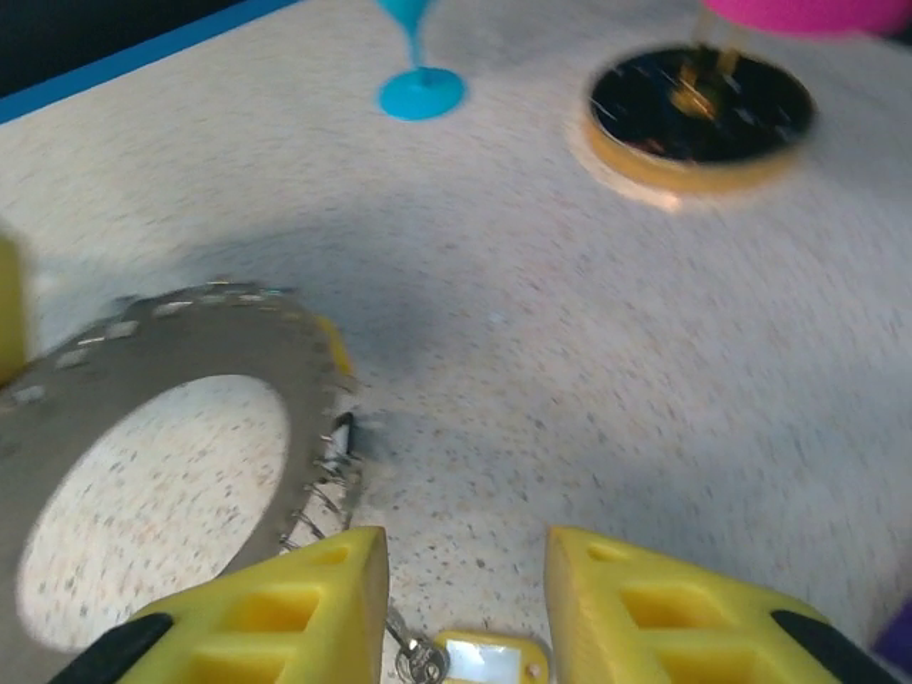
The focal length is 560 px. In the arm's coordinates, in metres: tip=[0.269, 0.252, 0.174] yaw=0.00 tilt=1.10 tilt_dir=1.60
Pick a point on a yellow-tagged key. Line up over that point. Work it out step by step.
Yellow-tagged key: at (492, 659)
Spot straight below the gripper: (489, 671)
Offset right in the image ≈ 0.002 m
Offset up in the image ≈ 0.005 m
Image right, in the arm's axes = (cos(yaw), sin(yaw)) = (cos(0.00), sin(0.00)) = (1.000, 0.000)
Image up, in the arm's axes = (-sin(yaw), cos(yaw)) = (0.000, 1.000)
Move = offset right · image right + offset up · image up = 0.002 · (1.000, 0.000) + 0.005 · (0.000, 1.000) = (0.002, 0.005) m
Goal = tip + move = (0.269, 0.252) + (0.002, 0.005) = (0.271, 0.257) m
Length of the move = √(0.002² + 0.005²) = 0.005 m
Already lined up (within 0.02 m)? 0.005 < 0.02, so yes
